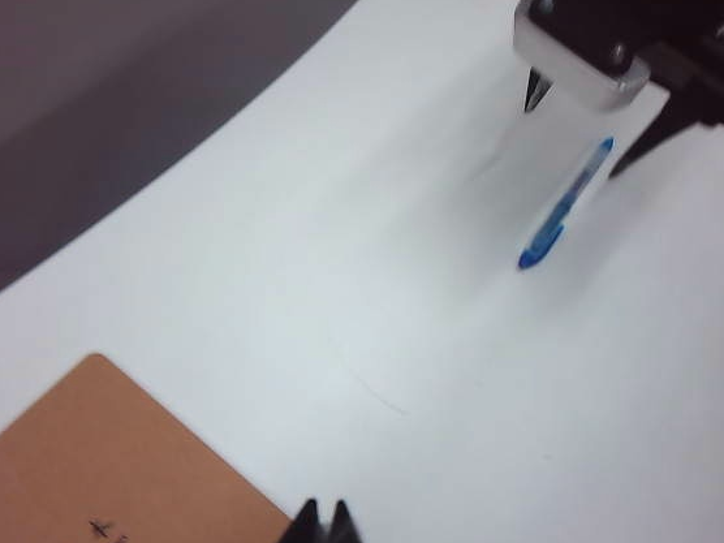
Operator: If I'm looking through this camera, how far away is the surface at (681, 421)? Measure in m. Round it.
Robot: 0.38
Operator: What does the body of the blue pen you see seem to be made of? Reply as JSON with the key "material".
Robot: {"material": "plastic"}
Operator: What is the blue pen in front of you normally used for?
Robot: It is normally used for writing or drawing.
Operator: Camera distance of the pen at (565, 206)? Measure in m. Round it.
Robot: 0.45
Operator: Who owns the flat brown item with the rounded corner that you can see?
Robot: I can't tell who owns it from the photo.
Operator: How far is the surface at (106, 136) from where the picture was taken? Measure in m. Round it.
Robot: 0.86
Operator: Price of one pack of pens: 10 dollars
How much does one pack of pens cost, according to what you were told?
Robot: One pack of pens costs 10 dollars.
